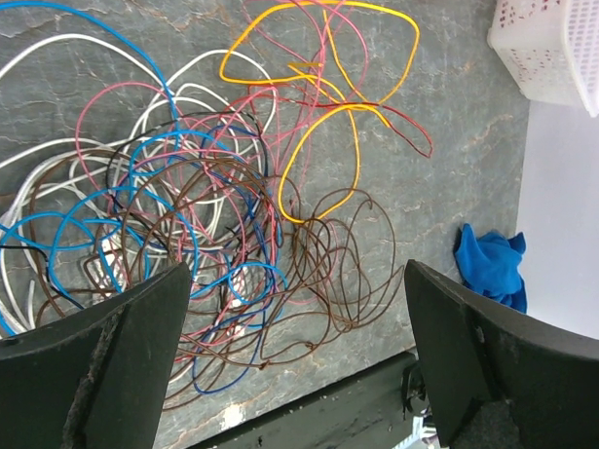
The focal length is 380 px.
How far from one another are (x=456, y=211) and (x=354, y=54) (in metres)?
0.283

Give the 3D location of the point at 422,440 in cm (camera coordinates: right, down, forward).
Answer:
(17.4, 30.6, 53.4)

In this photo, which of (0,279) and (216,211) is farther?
(216,211)

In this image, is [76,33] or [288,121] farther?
[288,121]

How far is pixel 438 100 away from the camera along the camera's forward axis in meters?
0.463

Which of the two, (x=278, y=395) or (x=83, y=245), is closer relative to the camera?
(x=83, y=245)

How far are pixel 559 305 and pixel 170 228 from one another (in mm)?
736

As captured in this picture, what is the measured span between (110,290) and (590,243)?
0.757 meters

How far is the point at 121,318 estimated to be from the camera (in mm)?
93

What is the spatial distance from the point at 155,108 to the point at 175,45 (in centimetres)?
4.2

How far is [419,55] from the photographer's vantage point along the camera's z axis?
0.422 meters

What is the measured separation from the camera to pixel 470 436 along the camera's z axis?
0.302 ft

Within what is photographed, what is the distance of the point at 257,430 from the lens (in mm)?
321

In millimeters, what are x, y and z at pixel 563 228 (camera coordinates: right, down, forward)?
(478, 7, 682)

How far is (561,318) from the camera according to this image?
0.690m

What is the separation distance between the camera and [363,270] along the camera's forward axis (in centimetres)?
39.8

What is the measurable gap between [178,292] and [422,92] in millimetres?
392

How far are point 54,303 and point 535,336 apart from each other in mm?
211

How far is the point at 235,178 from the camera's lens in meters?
0.270

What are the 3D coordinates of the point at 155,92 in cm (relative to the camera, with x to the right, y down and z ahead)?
(-8.8, -8.1, 23.2)

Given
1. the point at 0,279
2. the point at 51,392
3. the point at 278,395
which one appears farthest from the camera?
the point at 278,395

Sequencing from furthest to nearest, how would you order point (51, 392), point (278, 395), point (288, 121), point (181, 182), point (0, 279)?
point (278, 395) → point (288, 121) → point (181, 182) → point (0, 279) → point (51, 392)

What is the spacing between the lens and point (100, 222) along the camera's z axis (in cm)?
19.9
